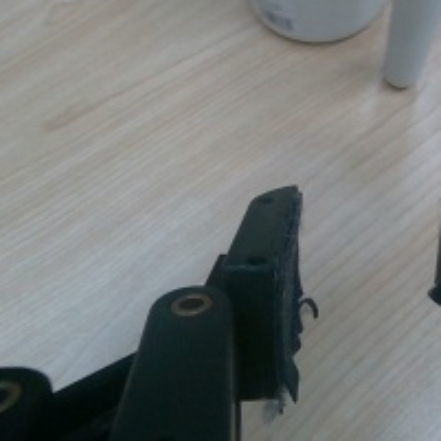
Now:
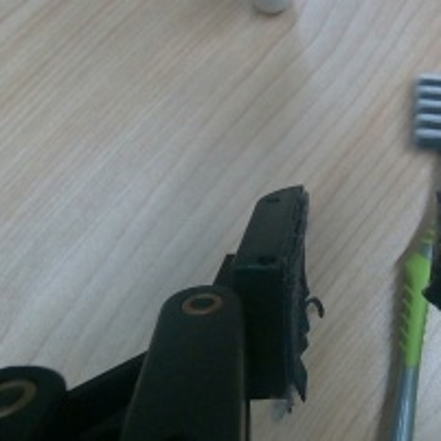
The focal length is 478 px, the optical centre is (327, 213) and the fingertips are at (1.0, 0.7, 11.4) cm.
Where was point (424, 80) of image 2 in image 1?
out of view
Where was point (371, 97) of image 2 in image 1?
out of view
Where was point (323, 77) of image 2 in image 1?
[434, 144]
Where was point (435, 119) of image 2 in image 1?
out of view
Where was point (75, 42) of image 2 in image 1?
[234, 85]
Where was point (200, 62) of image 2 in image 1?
[333, 116]
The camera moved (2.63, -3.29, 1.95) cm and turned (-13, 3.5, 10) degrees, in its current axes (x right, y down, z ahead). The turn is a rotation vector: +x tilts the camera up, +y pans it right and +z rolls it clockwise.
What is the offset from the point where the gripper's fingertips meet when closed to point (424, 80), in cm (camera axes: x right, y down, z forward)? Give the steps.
Same point in image 1: out of view, so can't triangulate
Estimated depth: about 17.4 cm
Right of the camera = (x - centre x) * depth / focal length = (424 - 327) * 17.4 / 478 = 3.5 cm
Down from the camera = (y - centre y) * depth / focal length = (80 - 213) * 17.4 / 478 = -4.8 cm
From the fingertips = (right, down, depth) - fingertips = (3.5, -4.8, 17.4) - (1.0, 0.7, 11.4) = (2.5, -5.5, 6.0) cm
Would closing now pinch that exact spot? no
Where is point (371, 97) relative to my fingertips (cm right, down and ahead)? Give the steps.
Same point in image 1: out of view, so can't triangulate
Estimated depth: about 18.2 cm
Right of the camera = (x - centre x) * depth / focal length = (371 - 327) * 18.2 / 478 = 1.7 cm
Down from the camera = (y - centre y) * depth / focal length = (97 - 213) * 18.2 / 478 = -4.4 cm
From the fingertips = (right, down, depth) - fingertips = (1.7, -4.4, 18.2) - (1.0, 0.7, 11.4) = (0.7, -5.1, 6.8) cm
Would closing now pinch that exact spot? no
